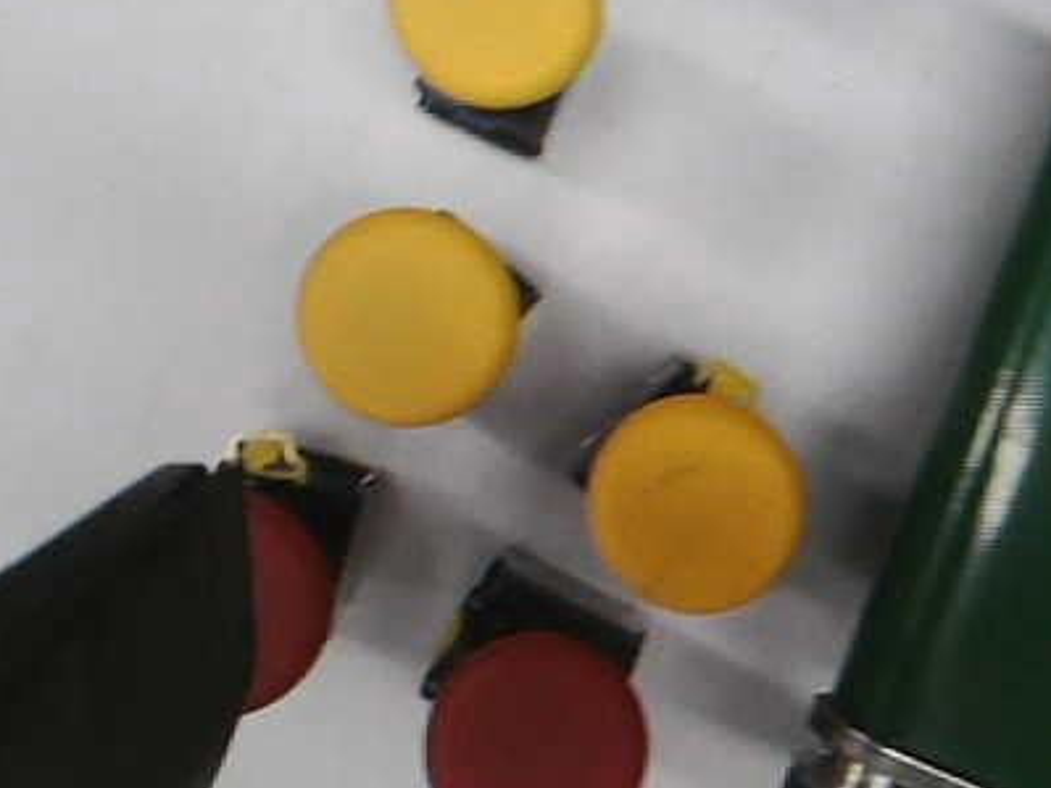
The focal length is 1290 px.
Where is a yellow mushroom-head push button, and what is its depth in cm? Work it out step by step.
Pixel: (414, 304)
Edge pixels: (330, 238), (487, 395)
Apparent span = sqrt((487 - 330)^2 + (395 - 238)^2) = 222 px
True span: about 3.8 cm
Depth = focal length * true span / apparent span = 1290 * 3.8 / 222 = 22.1 cm
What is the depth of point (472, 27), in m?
0.23
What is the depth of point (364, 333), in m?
0.22
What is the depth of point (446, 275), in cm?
22.5
